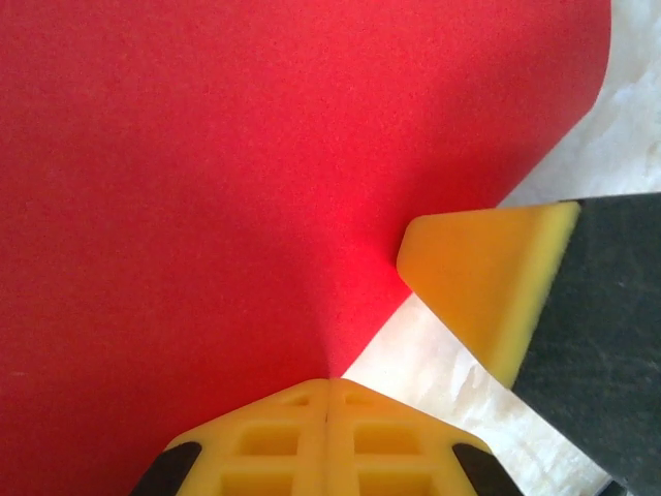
Is the point at (395, 132) set back farther from the camera than the point at (633, 98)?
Options: Yes | No
No
How far away from the viewer does the point at (95, 471) sit?
Options: 4.1 cm | 7.2 cm | 12.7 cm
7.2 cm
Please tell me the depth of the point at (29, 298) as seen from the camera.
Options: 6.0 cm | 11.6 cm
6.0 cm
From the camera's point of view, is the point at (354, 72) more than 5.6 cm away?
Options: No | Yes
Yes
Any idea how far the point at (75, 350) is from the point at (395, 132)?
Options: 3.1 cm | 2.0 cm | 4.8 cm | 7.5 cm
7.5 cm
The point at (75, 350): less than 20 cm from camera?
Options: No | Yes
Yes
